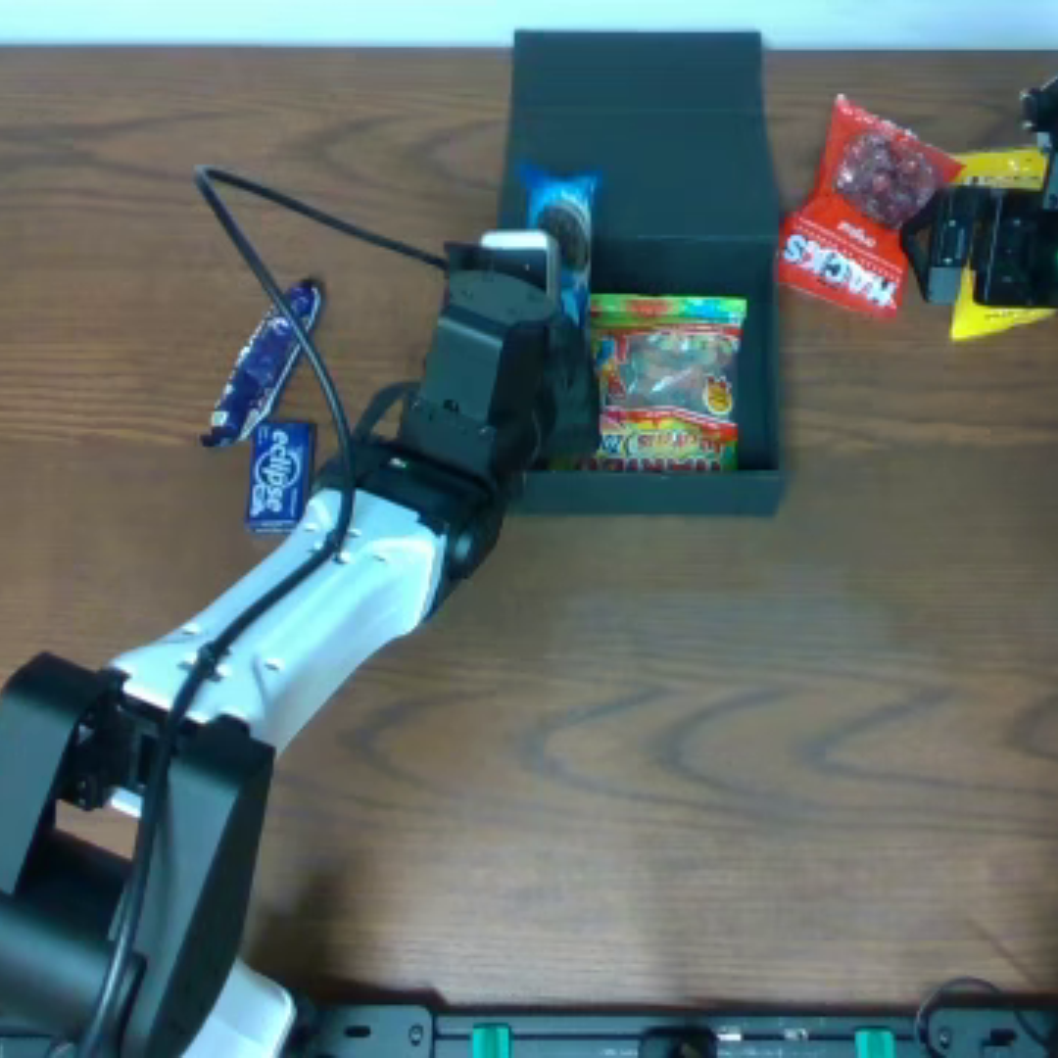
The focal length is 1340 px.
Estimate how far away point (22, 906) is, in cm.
45.2
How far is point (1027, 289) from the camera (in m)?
0.775
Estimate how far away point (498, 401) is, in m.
0.672
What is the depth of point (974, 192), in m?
0.768
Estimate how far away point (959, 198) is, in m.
0.765
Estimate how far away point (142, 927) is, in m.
0.442
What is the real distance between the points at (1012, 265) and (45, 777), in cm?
57.1
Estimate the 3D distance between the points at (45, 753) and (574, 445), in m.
0.404
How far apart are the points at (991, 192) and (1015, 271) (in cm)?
4.7
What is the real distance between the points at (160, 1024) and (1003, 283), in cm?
57.6
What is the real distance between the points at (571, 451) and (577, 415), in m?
0.024
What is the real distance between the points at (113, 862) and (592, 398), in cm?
39.3
